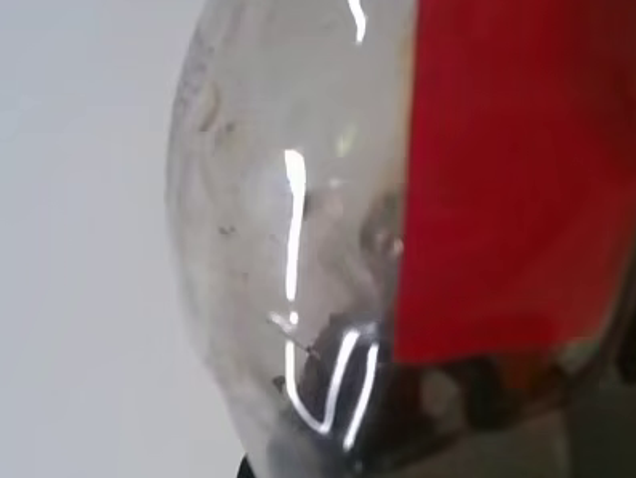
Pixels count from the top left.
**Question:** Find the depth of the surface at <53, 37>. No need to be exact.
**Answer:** 13 in

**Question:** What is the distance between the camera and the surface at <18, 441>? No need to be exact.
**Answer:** 13 in

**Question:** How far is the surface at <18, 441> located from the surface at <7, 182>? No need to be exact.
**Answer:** 5 in

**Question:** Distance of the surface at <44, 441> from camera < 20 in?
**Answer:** yes

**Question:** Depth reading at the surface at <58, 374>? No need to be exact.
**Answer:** 13 in

